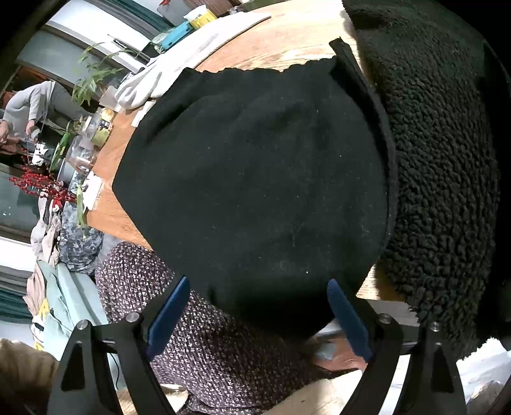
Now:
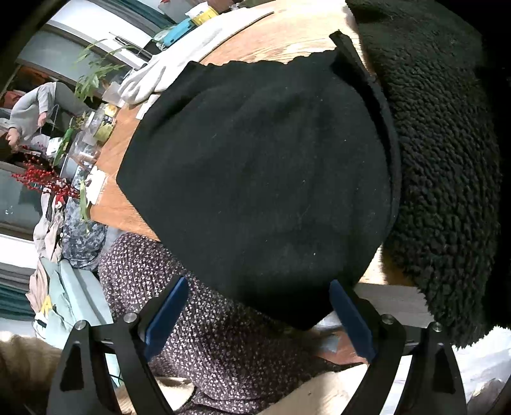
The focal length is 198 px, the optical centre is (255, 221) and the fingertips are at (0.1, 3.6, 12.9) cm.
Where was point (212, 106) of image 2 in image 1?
[210, 114]
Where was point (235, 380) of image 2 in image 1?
[231, 389]
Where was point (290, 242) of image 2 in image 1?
[287, 251]
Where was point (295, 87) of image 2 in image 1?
[292, 97]
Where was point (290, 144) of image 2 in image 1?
[288, 154]
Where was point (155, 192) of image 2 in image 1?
[150, 202]
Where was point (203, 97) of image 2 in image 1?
[200, 104]
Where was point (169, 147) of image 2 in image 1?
[164, 156]
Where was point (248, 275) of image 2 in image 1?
[245, 282]
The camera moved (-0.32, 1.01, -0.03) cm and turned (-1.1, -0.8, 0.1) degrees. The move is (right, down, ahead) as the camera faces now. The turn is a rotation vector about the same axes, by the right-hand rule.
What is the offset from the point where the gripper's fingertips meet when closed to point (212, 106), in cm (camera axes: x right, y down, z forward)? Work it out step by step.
In image 1: (210, 114)
Lens distortion: too large to triangulate
Depth by eye ≈ 20.6 cm
Right of the camera ≈ -5.3 cm
Down from the camera ≈ -13.9 cm
Offset = (right, down, depth) - fingertips = (-5.3, -13.9, 20.6) - (0.1, 3.6, 12.9) = (-5.4, -17.5, 7.7) cm
If I closed now, would that point be between the fingertips? no
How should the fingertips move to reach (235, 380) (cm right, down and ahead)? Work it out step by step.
In image 1: (231, 389)
Lens distortion: too large to triangulate
Depth by eye ≈ 17.4 cm
Right of the camera ≈ -2.3 cm
Down from the camera ≈ 18.6 cm
Offset = (right, down, depth) - fingertips = (-2.3, 18.6, 17.4) - (0.1, 3.6, 12.9) = (-2.4, 15.0, 4.5) cm
If I closed now, would that point be between the fingertips? no
